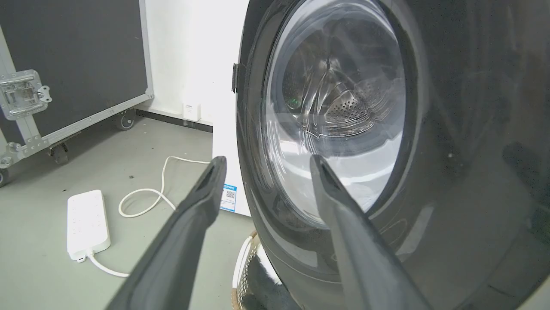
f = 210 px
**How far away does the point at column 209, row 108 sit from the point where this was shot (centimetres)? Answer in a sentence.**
That's 116.1 centimeters.

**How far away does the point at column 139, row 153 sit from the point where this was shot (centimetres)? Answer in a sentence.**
That's 96.1 centimeters.

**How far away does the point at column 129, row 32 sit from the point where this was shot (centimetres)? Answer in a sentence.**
That's 92.4 centimeters.

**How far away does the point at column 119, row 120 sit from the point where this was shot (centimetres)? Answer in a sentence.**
That's 107.3 centimeters.

